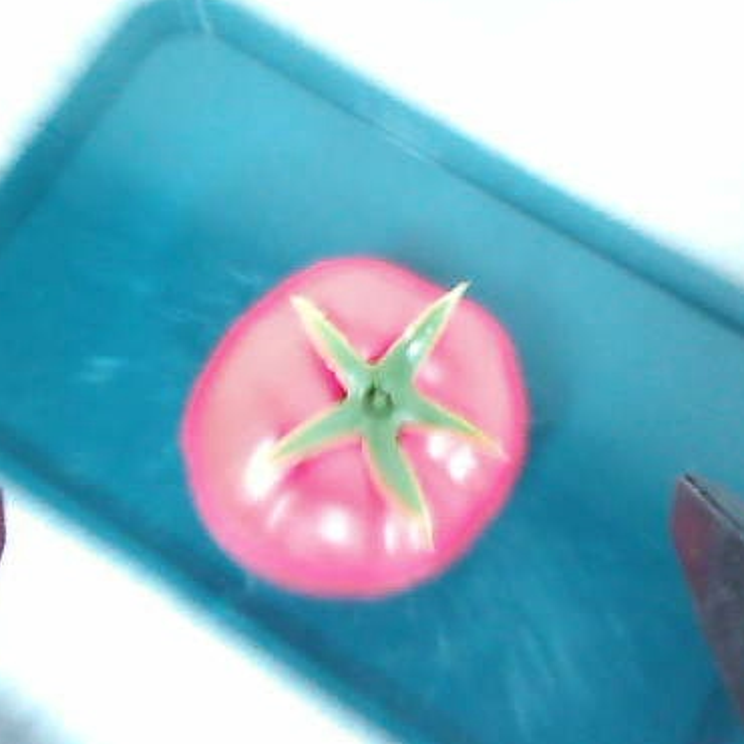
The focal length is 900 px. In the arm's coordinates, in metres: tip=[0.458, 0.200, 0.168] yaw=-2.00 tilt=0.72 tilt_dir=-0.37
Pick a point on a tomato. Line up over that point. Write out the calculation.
Tomato: at (356, 427)
Going straight down, the gripper lands at: (357, 547)
Offset right in the picture: about 0.000 m
Offset up in the picture: about 0.024 m
Picture right, in the arm's axes = (cos(yaw), sin(yaw)) = (cos(-2.00), sin(-2.00)) = (-0.416, -0.909)
Picture up, in the arm's axes = (-sin(yaw), cos(yaw)) = (0.909, -0.416)
Move = offset right * picture right + offset up * picture up = 0.000 * (-0.416, -0.909) + 0.024 * (0.909, -0.416) = (0.022, -0.010) m
New position = tip + move = (0.458, 0.200) + (0.022, -0.010) = (0.480, 0.190) m
Distance to move = sqrt(0.022^2 + (-0.010)^2) = 0.024 m
Lined up before moving (within 0.02 m)? 0.024 >= 0.02, so no
